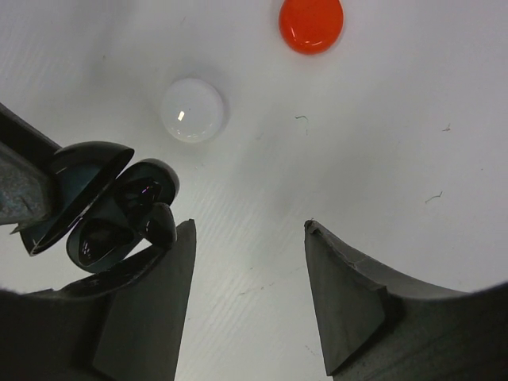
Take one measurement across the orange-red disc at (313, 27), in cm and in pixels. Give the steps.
Real span ~ 4.7 cm
Edge pixels: (279, 27), (342, 27)
Apparent span = 342 - 279 = 63 px
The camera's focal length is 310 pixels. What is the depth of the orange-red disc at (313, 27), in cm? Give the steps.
Depth = focal length * real span / apparent span = 310 * 4.7 / 63 = 23.1 cm
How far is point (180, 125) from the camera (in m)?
0.242
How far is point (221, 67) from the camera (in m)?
0.250
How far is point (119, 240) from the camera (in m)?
0.110
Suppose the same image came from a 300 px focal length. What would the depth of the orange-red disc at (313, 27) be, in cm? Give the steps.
Depth = focal length * real span / apparent span = 300 * 4.7 / 63 = 22.4 cm
